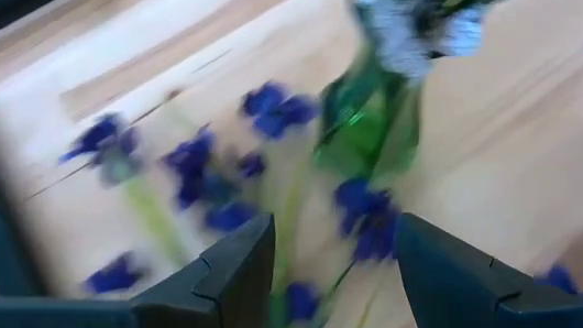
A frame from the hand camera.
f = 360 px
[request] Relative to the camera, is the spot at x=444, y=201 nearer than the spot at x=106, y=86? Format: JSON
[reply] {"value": true}
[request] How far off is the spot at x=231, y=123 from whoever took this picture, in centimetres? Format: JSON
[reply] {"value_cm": 22.7}
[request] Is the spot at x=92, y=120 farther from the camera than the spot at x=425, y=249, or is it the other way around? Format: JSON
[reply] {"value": "spot at x=92, y=120"}
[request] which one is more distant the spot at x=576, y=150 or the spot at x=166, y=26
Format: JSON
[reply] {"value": "spot at x=166, y=26"}
